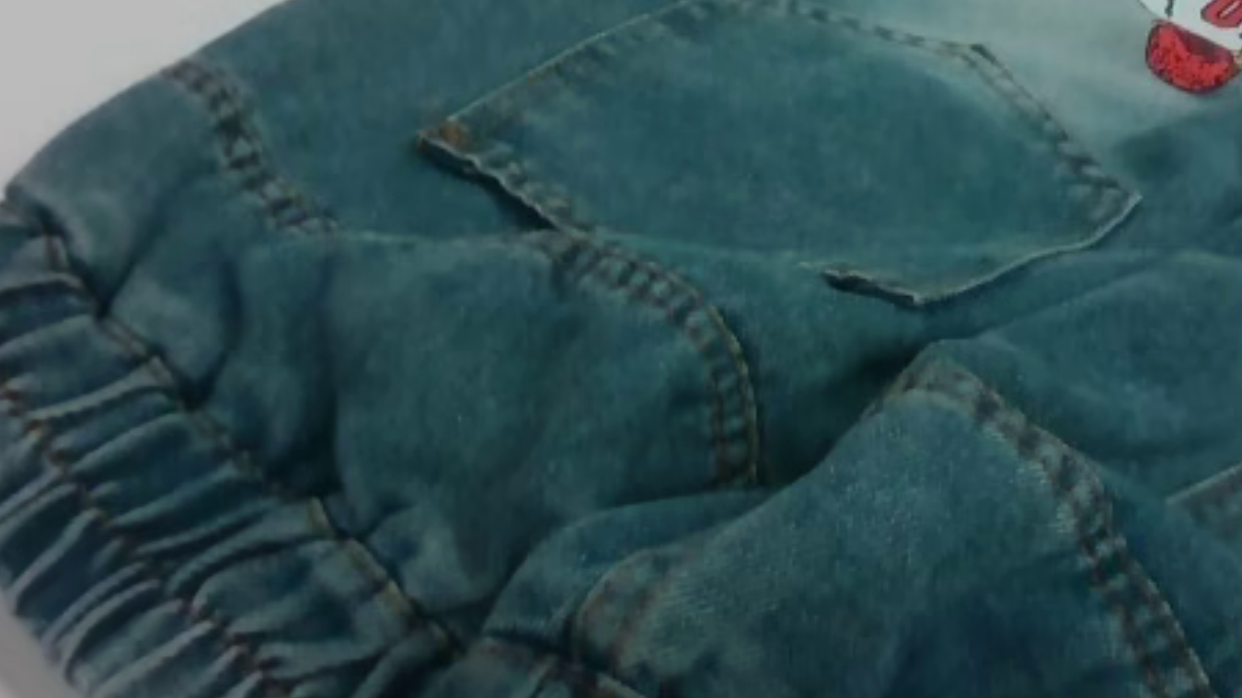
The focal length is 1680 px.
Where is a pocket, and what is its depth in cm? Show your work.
Location: (787, 139)
Edges: (524, 77), (1126, 216)
Size in pixels = sqrt((1126 - 524)**2 + (216 - 77)**2) = 618 px
Real size ~ 13.5 cm
Depth = focal length * real size / size in pixels = 1680 * 13.5 / 618 = 36.7 cm
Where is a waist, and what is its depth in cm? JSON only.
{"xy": [155, 583], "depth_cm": 25.9}
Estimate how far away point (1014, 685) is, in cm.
25.7
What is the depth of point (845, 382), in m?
0.306
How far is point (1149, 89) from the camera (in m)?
0.416
